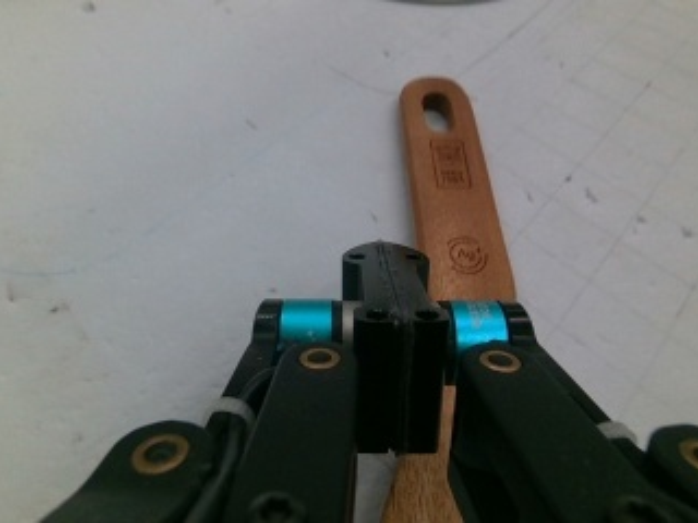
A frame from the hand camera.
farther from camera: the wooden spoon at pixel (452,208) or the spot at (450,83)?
The spot at (450,83), I'd say.

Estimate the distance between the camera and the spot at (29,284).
The spot at (29,284) sits about 0.128 metres away.

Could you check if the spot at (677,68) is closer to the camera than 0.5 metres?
Yes.

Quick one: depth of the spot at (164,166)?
It's 0.153 metres away.

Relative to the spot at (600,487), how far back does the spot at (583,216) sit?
Around 0.104 metres, I think.

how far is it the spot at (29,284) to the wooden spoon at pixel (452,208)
Somewhere around 0.121 metres.

